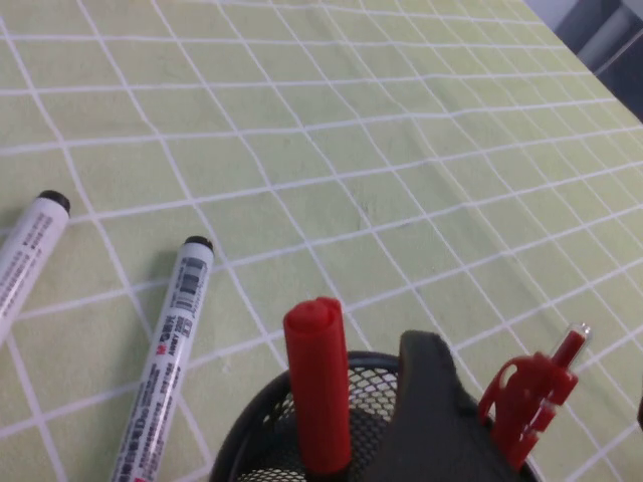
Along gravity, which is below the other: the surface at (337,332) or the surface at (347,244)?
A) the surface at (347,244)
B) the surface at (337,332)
A) the surface at (347,244)
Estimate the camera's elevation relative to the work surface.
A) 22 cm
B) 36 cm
A) 22 cm
